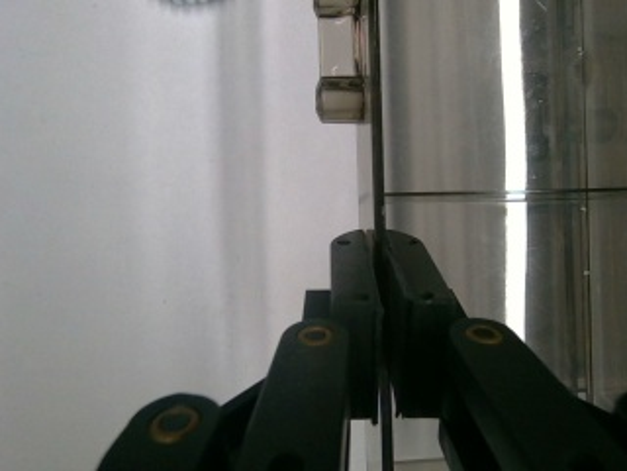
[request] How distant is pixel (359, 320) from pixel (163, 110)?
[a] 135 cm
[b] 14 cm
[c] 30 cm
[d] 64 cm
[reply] [b] 14 cm
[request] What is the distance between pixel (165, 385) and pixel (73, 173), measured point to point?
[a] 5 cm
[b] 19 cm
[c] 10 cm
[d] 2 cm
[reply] [c] 10 cm
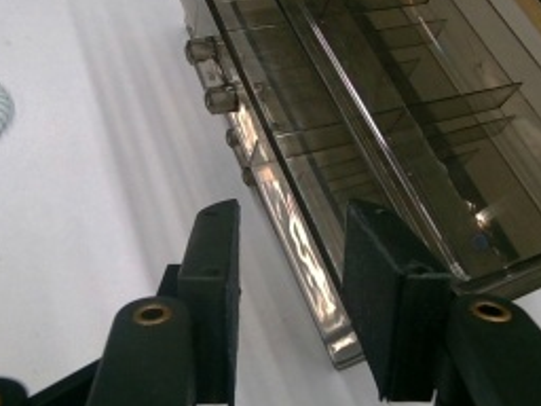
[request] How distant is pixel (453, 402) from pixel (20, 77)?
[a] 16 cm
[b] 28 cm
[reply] [b] 28 cm
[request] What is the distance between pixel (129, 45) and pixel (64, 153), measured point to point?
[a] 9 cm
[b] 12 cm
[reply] [a] 9 cm
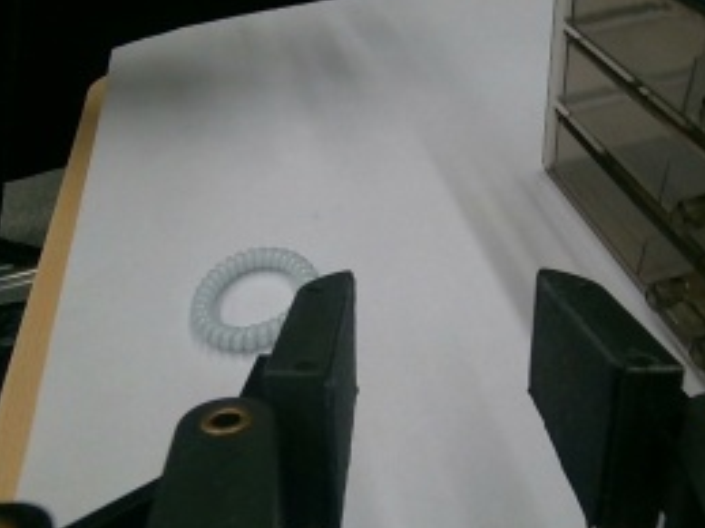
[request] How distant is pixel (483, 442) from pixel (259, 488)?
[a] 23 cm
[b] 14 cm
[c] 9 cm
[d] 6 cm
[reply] [b] 14 cm
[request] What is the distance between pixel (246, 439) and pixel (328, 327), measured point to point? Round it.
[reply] 2 cm.
